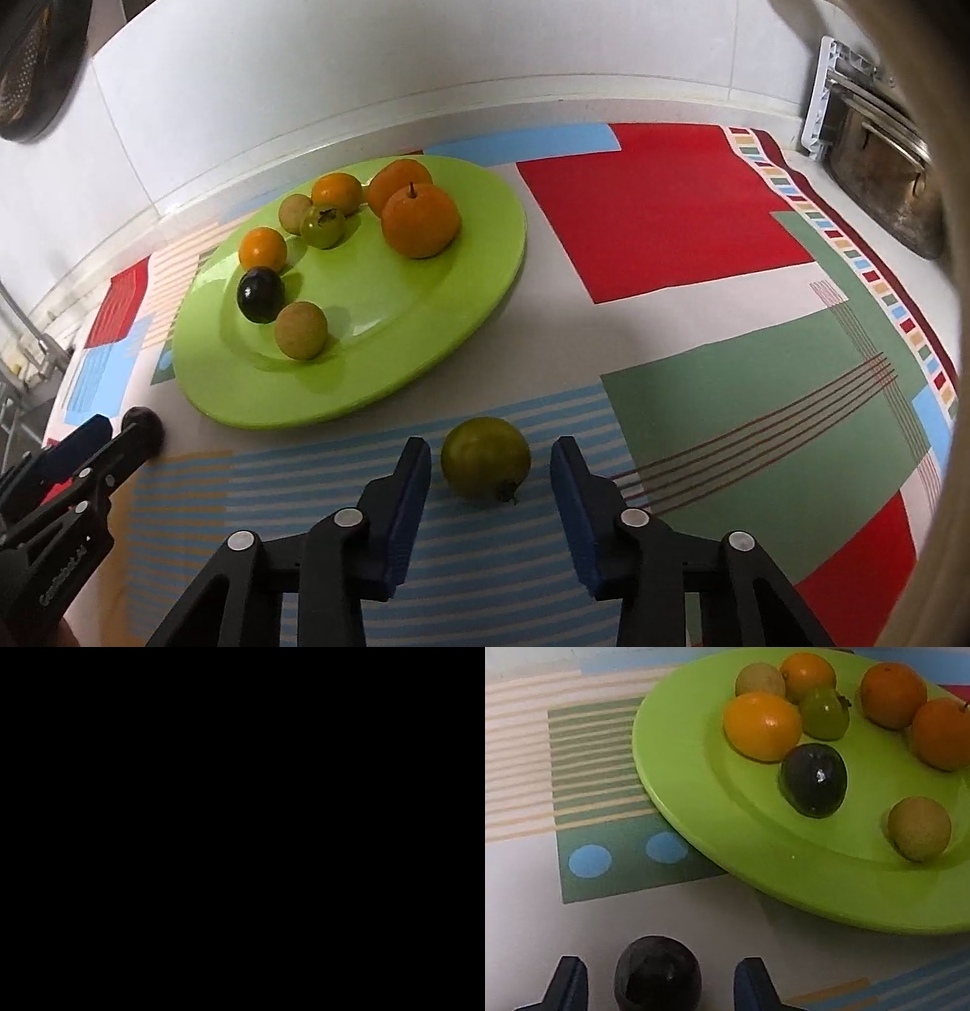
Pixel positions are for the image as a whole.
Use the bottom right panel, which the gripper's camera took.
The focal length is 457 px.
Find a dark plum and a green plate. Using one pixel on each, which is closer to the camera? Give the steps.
Dark plum: pixel (659, 983), depth ≈ 12.0 cm
Green plate: pixel (844, 899), depth ≈ 14.2 cm
Compare the depths: 12.0 < 14.2
Answer: dark plum
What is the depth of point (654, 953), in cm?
12.4
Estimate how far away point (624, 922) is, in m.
0.158
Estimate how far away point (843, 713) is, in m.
0.209
